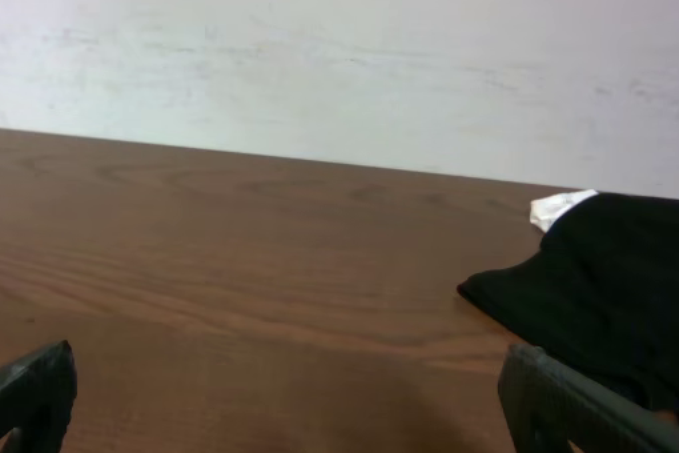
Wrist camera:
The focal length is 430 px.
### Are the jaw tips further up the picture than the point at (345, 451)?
yes

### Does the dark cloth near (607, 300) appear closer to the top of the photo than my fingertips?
yes

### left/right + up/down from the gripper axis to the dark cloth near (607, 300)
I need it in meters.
0.262 right, 0.135 down

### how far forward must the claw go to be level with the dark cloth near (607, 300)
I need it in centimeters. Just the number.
22.2

